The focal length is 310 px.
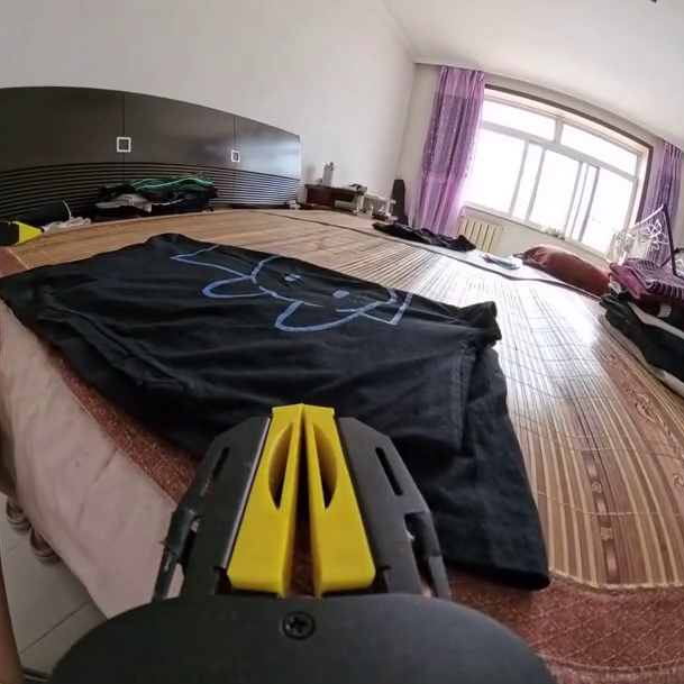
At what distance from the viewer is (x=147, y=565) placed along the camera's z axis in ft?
0.473

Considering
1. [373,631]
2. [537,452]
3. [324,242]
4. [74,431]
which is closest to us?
[373,631]

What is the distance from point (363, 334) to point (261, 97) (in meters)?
2.781

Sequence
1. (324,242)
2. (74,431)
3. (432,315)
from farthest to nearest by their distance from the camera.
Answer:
(324,242), (432,315), (74,431)

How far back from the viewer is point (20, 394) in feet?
0.757

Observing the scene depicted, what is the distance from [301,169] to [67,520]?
334.1cm

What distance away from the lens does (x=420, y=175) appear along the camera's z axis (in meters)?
4.595

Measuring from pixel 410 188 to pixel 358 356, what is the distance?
528.3 cm

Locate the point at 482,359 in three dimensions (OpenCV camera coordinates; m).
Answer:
(0.192, 0.021, 0.411)

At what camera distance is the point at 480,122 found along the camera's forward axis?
4.120m

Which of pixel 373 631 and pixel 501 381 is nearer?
pixel 373 631

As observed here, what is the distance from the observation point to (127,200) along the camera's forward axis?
1122mm

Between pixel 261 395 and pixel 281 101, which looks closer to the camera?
pixel 261 395

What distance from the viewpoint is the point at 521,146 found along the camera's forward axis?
4.123m

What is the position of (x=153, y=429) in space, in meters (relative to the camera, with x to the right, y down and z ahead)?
(-0.149, 0.067, 0.215)

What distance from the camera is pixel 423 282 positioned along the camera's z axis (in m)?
0.820

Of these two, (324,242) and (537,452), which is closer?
(537,452)

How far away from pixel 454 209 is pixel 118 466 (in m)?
5.232

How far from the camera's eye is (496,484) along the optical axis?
0.712ft

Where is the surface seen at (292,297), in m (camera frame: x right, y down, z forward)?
(-0.080, -0.075, 0.516)

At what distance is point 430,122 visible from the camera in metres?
4.318

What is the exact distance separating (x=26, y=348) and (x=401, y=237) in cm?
171.6

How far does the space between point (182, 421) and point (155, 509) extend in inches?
2.89
